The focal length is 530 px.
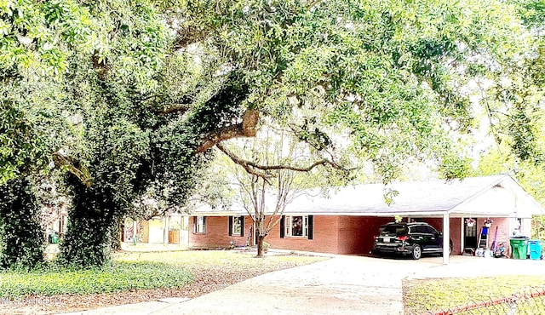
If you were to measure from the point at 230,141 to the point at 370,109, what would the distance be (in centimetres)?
1284

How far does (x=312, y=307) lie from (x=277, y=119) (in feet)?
19.2

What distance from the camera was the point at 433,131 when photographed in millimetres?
9164

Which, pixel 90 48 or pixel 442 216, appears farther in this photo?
pixel 442 216

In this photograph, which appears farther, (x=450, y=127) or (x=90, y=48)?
(x=450, y=127)

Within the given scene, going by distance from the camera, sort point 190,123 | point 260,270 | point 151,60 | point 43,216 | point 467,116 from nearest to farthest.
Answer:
1. point 151,60
2. point 467,116
3. point 190,123
4. point 260,270
5. point 43,216

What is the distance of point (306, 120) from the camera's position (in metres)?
15.2

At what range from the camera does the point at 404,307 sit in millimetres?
10148

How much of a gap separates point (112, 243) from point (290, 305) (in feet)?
25.1

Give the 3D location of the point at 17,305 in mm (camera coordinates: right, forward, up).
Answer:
(-4903, 10141, -2840)

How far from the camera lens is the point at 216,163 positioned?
23.7 meters

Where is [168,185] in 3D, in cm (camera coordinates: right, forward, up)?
(-303, 1532, -80)

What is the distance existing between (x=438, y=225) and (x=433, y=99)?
15.9 m

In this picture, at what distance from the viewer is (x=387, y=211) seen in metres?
21.5

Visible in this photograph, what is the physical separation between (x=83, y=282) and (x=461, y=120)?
31.1ft

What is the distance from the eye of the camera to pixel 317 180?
22.0 metres

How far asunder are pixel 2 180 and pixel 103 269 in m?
4.65

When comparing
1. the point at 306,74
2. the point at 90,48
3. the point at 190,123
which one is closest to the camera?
the point at 90,48

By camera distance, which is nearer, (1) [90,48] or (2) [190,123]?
(1) [90,48]

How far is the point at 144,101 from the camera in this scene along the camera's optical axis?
14.2 m

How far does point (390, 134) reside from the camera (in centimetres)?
945

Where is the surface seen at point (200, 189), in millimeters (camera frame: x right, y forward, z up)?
(-2858, 20953, -1268)

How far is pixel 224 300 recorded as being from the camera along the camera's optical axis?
1080 centimetres
